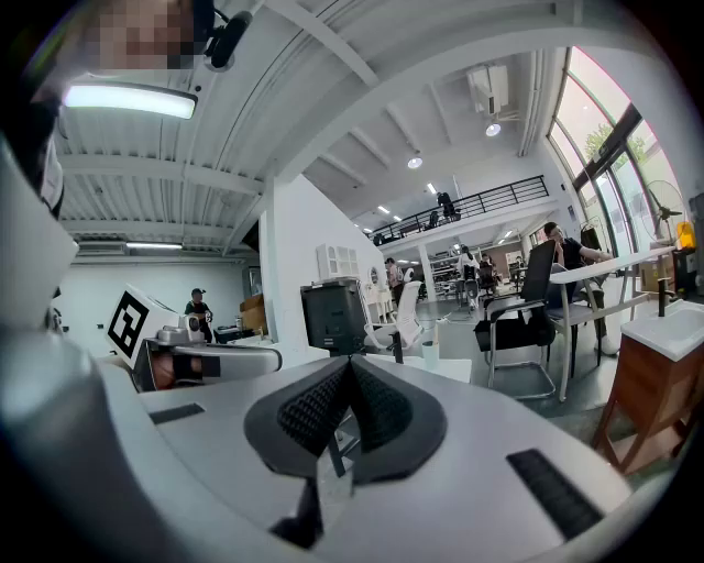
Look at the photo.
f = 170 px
Can you see the cup?
Yep
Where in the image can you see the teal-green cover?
I don't see any teal-green cover in this image.
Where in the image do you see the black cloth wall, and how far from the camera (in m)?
No black cloth wall in view, so I can't say.
